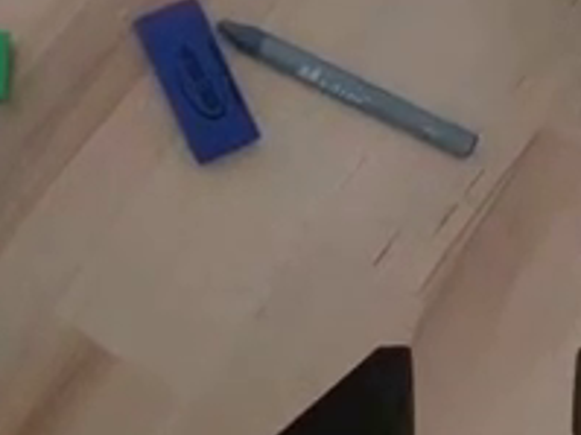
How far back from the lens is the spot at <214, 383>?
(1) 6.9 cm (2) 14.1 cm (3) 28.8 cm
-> (3) 28.8 cm
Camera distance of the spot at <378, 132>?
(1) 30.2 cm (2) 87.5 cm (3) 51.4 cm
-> (1) 30.2 cm
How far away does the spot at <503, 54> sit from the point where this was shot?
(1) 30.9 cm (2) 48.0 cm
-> (1) 30.9 cm
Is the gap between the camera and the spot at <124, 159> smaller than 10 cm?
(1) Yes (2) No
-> (2) No
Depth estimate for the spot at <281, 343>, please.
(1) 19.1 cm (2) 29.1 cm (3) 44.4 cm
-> (2) 29.1 cm
